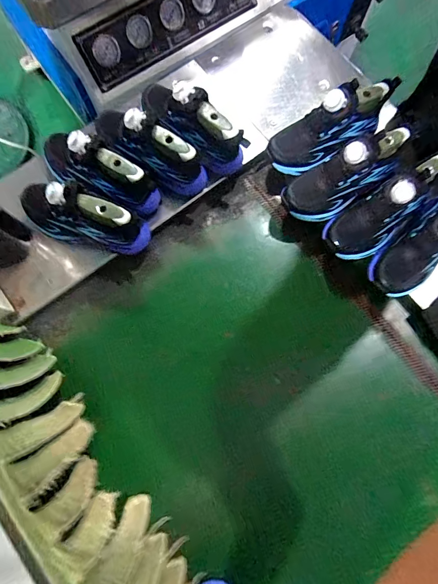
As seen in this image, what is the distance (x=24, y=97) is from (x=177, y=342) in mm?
1442

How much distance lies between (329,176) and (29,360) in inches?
21.15

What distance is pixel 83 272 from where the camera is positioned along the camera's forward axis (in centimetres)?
58.2

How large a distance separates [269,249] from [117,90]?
1.603ft

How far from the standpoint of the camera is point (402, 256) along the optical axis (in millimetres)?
533

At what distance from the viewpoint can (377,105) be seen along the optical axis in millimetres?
559

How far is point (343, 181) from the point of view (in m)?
0.55

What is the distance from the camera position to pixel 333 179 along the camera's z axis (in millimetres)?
552

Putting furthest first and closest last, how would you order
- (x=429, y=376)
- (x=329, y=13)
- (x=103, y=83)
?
(x=329, y=13) > (x=103, y=83) > (x=429, y=376)

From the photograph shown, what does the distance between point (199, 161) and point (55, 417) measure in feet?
1.46

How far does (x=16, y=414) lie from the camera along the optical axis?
40.4cm

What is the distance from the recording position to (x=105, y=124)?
0.60 m

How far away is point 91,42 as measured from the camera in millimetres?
685

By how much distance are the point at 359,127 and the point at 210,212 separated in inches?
11.31

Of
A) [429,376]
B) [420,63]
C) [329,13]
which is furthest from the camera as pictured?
[420,63]

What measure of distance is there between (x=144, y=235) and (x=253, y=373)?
0.972 ft

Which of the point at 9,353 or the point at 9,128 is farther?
the point at 9,128

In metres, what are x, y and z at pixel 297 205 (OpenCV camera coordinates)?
(0.131, -0.144, 0.573)

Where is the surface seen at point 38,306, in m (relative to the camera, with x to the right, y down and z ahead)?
(-0.298, 0.024, 0.565)

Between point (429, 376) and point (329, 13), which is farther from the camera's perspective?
point (329, 13)

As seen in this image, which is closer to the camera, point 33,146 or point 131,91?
point 131,91

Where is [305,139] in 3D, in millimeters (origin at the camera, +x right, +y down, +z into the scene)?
(146, -257, 580)

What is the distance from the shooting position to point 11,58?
144.4 cm
